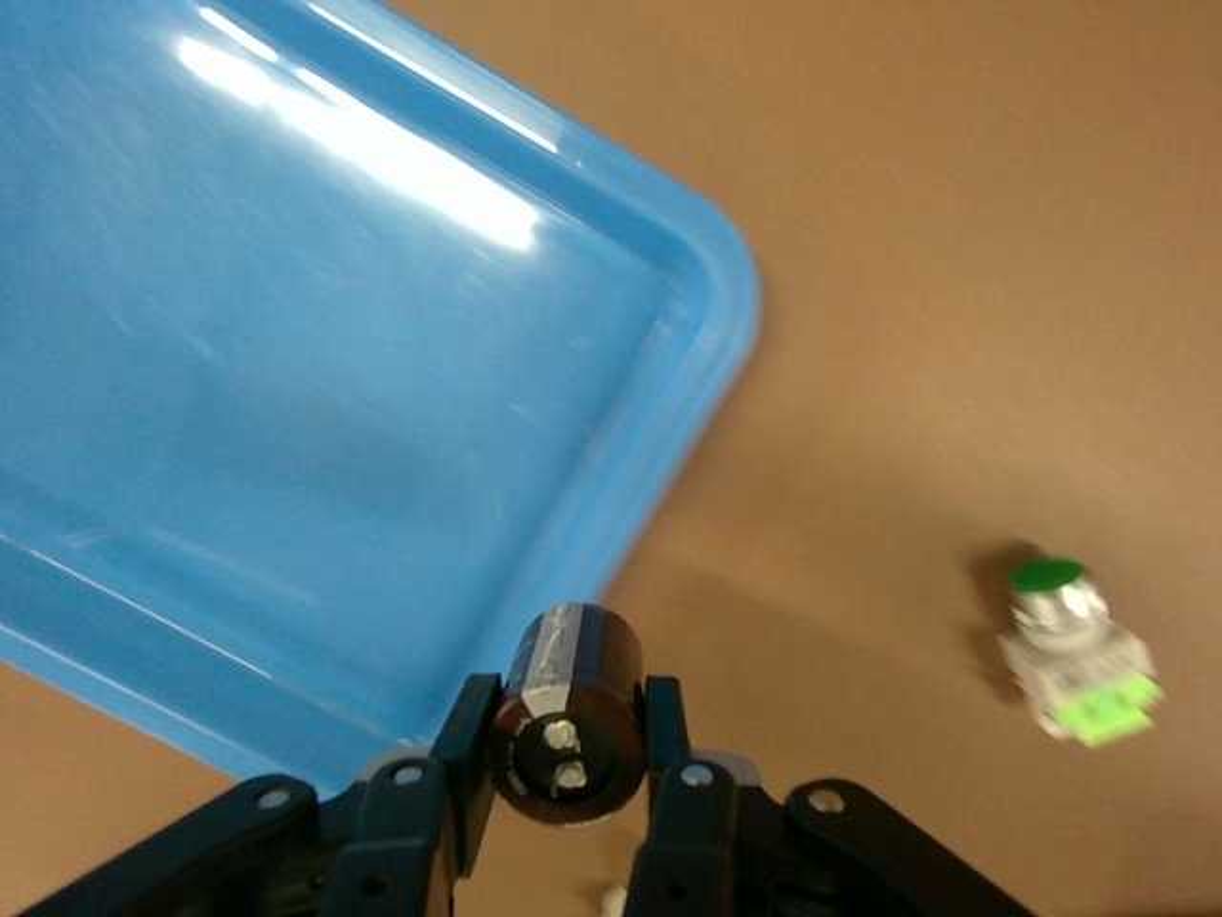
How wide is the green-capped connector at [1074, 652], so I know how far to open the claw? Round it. 4 centimetres
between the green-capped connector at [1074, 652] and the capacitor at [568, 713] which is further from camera The green-capped connector
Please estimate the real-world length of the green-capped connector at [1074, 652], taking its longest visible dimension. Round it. 7 centimetres
